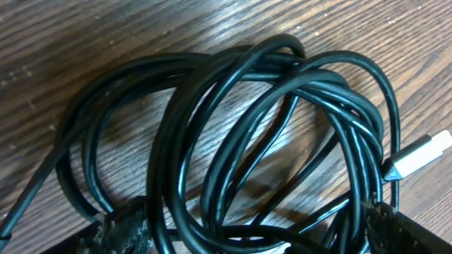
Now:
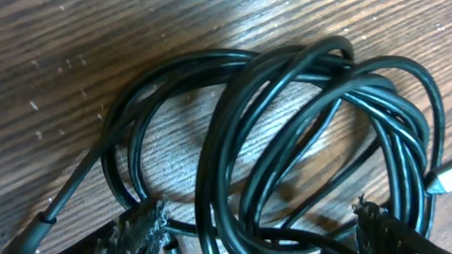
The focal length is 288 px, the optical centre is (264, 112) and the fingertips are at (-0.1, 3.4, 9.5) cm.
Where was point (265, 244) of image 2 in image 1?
[229, 243]
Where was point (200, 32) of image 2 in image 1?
[149, 37]
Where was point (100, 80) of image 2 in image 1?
[49, 91]
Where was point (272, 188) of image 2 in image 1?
[235, 187]
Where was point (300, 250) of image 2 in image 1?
[265, 245]
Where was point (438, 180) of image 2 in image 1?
[394, 167]
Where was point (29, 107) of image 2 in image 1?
out of view
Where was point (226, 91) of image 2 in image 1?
[177, 94]
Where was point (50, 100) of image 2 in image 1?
out of view
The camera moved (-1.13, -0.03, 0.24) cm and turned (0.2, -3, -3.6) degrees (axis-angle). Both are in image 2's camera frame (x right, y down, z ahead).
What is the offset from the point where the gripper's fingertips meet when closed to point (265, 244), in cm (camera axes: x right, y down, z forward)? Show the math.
Same point in image 1: (229, 243)
Lens distortion: small
Without the rotation = (229, 243) rotated by (-0.2, 3, 3.6) degrees = (236, 241)
Disparity in x = 236 - 265 = -29 px
Pixels from centre = 236 - 264 = -28 px
Depth = (focal length * move right - pixels from centre * move ahead) / disparity = (288 * (-1.13) - (-28) * 0.24) / (-29) = (-325.44 - (-6.72)) / (-29) = -318.72 / (-29) = 11.0 cm
Right of the camera = (x - centre x) * depth / focal length = (265 - 264) * 11.0 / 288 = 0.0 cm
Down from the camera = (y - centre y) * depth / focal length = (244 - 112) * 11.0 / 288 = 5.0 cm
Offset = (right, down, depth) - fingertips = (0.0, 5.0, 11.0) - (-0.1, 3.4, 9.5) = (0.1, 1.6, 1.5) cm
If I closed now, would that point be between the fingertips? no
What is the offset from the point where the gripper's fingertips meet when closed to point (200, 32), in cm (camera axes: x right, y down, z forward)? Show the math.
Same point in image 1: (149, 37)
Lens distortion: small
Without the rotation = (149, 37) rotated by (-0.2, 3, 3.6) degrees = (171, 33)
Disparity in x = 171 - 200 = -29 px
Pixels from centre = 171 - 264 = -93 px
Depth = (focal length * move right - pixels from centre * move ahead) / disparity = (288 * (-1.13) - (-93) * 0.24) / (-29) = (-325.44 - (-22.32)) / (-29) = -303.12 / (-29) = 10.5 cm
Right of the camera = (x - centre x) * depth / focal length = (200 - 264) * 10.5 / 288 = -2.3 cm
Down from the camera = (y - centre y) * depth / focal length = (32 - 112) * 10.5 / 288 = -2.9 cm
Offset = (right, down, depth) - fingertips = (-2.3, -2.9, 10.5) - (-0.1, 3.4, 9.5) = (-2.2, -6.3, 1.0) cm
If I closed now, would that point be between the fingertips? no
